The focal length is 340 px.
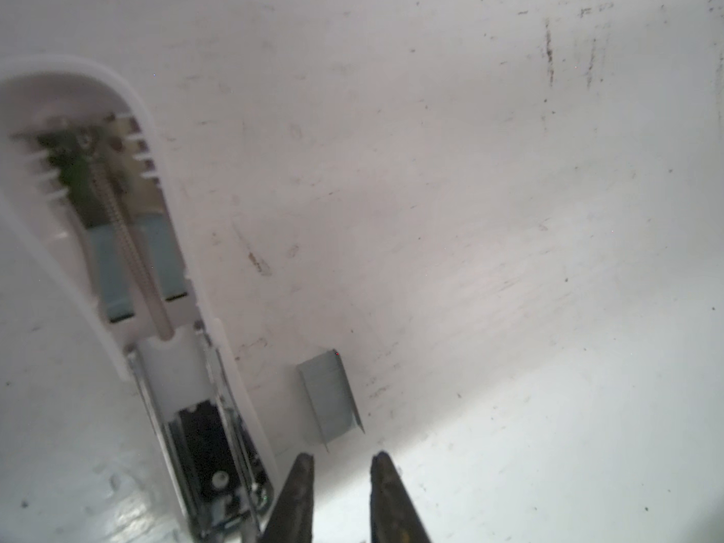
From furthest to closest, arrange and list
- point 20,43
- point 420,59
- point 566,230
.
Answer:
1. point 566,230
2. point 420,59
3. point 20,43

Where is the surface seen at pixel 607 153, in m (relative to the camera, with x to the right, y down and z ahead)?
(0.096, -0.044, 0.144)

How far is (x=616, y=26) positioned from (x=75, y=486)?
0.233 m

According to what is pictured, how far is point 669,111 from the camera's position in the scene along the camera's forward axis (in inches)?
6.10

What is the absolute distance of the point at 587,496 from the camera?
0.150m

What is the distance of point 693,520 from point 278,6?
26.8cm

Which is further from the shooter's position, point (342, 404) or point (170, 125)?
point (342, 404)

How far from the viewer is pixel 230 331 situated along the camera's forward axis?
0.322 feet

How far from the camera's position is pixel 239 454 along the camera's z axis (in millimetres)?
92

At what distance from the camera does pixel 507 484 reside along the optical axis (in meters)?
0.135

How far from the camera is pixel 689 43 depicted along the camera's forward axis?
157 millimetres

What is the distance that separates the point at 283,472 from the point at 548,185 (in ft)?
0.433

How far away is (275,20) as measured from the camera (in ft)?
0.320

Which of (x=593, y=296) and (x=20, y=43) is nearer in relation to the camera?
(x=20, y=43)

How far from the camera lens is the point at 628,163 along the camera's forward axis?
0.148 metres

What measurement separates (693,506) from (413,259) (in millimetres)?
187

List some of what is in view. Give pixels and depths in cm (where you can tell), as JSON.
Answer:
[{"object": "staples", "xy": [331, 397], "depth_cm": 11.0}, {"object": "opened stapler", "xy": [148, 312]}]

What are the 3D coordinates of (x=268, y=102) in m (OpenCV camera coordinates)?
(-0.027, -0.045, 0.098)
